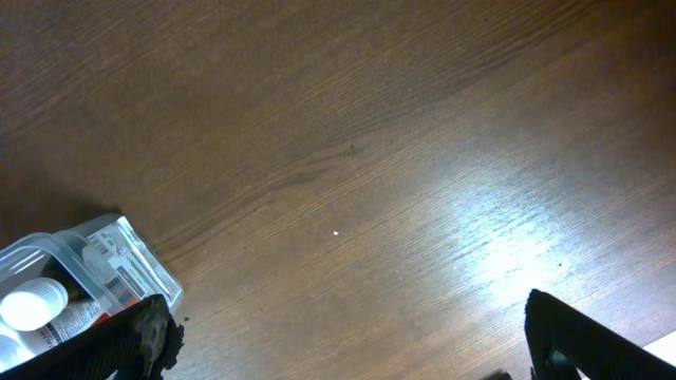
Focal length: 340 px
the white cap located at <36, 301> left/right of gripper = left
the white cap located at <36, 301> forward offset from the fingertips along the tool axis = 98 millimetres
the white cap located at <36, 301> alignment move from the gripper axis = left 195 millimetres, then down 87 millimetres
